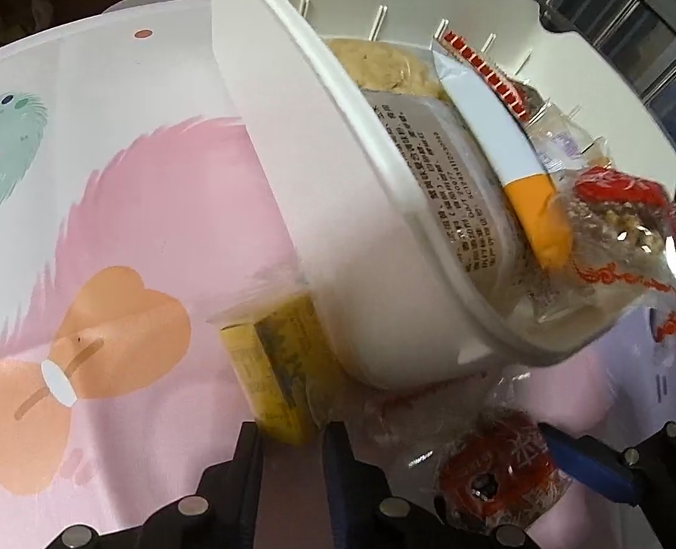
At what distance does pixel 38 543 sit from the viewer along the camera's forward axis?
0.257ft

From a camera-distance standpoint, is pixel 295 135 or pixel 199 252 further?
pixel 199 252

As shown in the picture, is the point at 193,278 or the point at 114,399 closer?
the point at 114,399

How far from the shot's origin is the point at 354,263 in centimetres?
10.2

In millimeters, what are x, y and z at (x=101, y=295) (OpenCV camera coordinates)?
(-90, 5, 126)

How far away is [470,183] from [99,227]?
149 millimetres

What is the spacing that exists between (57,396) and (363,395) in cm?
11.6

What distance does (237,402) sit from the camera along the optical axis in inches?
4.94

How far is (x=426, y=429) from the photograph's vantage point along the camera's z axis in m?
0.139

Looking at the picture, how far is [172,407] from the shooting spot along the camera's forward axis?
118mm

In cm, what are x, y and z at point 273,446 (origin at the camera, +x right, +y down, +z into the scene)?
(-2.2, 6.0, 12.3)

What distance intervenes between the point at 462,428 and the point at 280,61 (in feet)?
0.497

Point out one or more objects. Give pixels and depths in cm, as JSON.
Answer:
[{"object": "cartoon-printed pink tablecloth", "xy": [90, 303], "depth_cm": 12.4}, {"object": "white bin", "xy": [339, 167], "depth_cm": 9.4}, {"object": "yellow snack packet", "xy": [283, 365], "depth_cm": 11.0}]

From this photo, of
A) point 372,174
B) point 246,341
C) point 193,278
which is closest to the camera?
point 372,174

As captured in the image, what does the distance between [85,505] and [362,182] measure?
135 mm

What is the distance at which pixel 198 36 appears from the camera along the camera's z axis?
21.4cm

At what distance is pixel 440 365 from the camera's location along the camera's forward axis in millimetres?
84

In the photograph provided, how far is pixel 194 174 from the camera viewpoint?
0.162m
